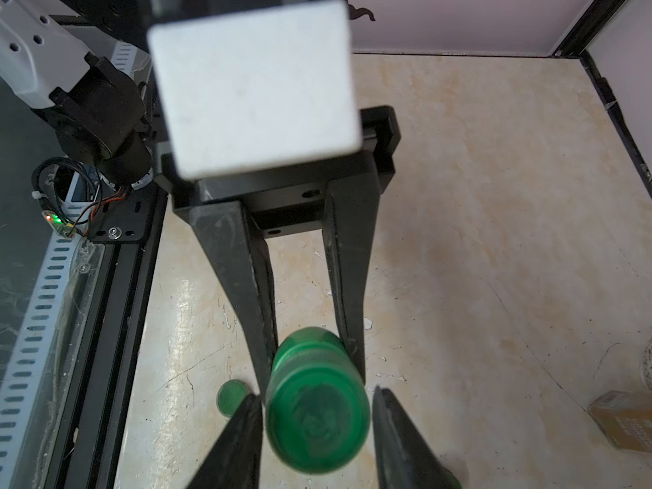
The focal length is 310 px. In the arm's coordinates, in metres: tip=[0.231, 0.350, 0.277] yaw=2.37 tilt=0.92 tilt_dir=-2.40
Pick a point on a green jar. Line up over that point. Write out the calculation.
Green jar: at (316, 392)
Spot straight below the gripper: (317, 408)
Error right in the image ≈ 0.000 m
Error up in the image ≈ 0.004 m
Image right, in the arm's axes = (cos(yaw), sin(yaw)) = (cos(2.37), sin(2.37)) = (-0.717, 0.697)
Image up, in the arm's axes = (-sin(yaw), cos(yaw)) = (-0.697, -0.717)
Move = error right × image right + error up × image up = 0.000 × (-0.717, 0.697) + 0.004 × (-0.697, -0.717) = (-0.003, -0.003) m
New position = tip + move = (0.231, 0.350) + (-0.003, -0.003) = (0.228, 0.347) m
Distance to move = √((-0.003)² + (-0.003)²) = 0.004 m
Lined up before moving (within 0.02 m)? 0.004 < 0.02, so yes
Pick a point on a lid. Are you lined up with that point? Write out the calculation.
Lid: at (234, 390)
Spot straight below the gripper: (317, 408)
Error right in the image ≈ -0.066 m
Error up in the image ≈ 0.007 m
Image right, in the arm's axes = (cos(yaw), sin(yaw)) = (cos(2.37), sin(2.37)) = (-0.717, 0.697)
Image up, in the arm's axes = (-sin(yaw), cos(yaw)) = (-0.697, -0.717)
Move = error right × image right + error up × image up = -0.066 × (-0.717, 0.697) + 0.007 × (-0.697, -0.717) = (0.042, -0.051) m
New position = tip + move = (0.231, 0.350) + (0.042, -0.051) = (0.273, 0.299) m
Distance to move = √(0.042² + (-0.051)²) = 0.066 m
Lined up (within 0.02 m)? 0.066 ≥ 0.02, so no
